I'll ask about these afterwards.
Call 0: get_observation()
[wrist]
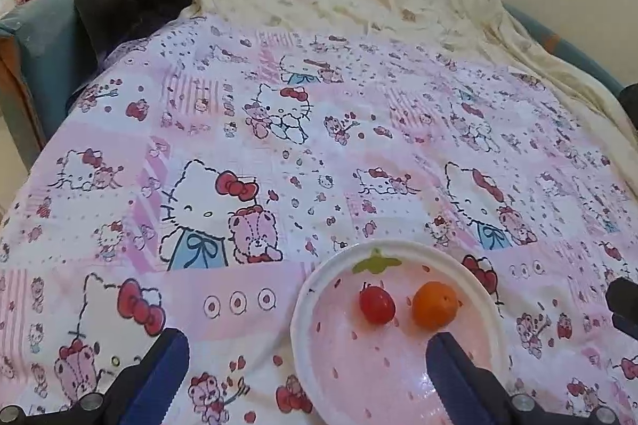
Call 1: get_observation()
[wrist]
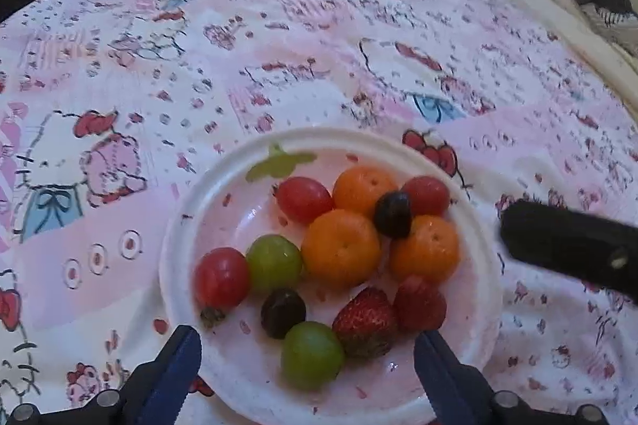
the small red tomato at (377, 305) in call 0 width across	1 inch
